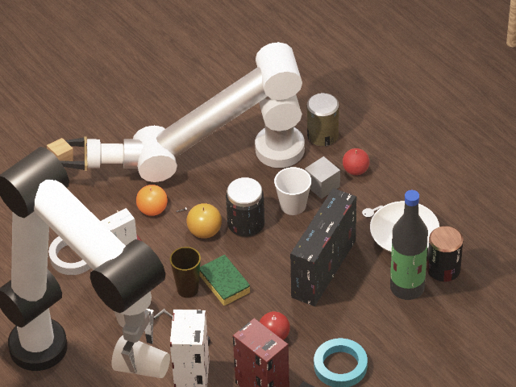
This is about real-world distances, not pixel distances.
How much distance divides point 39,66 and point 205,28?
0.424m

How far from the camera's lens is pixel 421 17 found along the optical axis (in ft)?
15.491

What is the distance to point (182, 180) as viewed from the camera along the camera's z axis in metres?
4.378

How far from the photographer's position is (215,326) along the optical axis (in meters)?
4.091

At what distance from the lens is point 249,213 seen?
4194 millimetres

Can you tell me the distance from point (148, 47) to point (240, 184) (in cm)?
62.3

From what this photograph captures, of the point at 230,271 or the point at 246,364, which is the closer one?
the point at 246,364

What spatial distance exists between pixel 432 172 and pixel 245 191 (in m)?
0.470

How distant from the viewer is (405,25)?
15.432 feet

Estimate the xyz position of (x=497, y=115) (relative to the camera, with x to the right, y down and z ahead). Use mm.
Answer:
(570, -185, 4489)

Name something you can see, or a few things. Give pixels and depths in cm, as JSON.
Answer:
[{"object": "cube", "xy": [61, 150], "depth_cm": 427.0}, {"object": "block", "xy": [323, 176], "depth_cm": 429.6}]

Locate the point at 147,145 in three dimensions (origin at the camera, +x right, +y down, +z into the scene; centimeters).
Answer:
(-25.1, -10.9, 427.9)

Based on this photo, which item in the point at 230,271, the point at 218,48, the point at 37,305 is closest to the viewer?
the point at 37,305

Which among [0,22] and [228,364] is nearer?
[228,364]

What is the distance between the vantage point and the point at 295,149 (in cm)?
438.5

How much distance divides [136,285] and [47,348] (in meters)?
0.638

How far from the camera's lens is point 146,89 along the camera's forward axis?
4579 millimetres

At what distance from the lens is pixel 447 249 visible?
4075mm
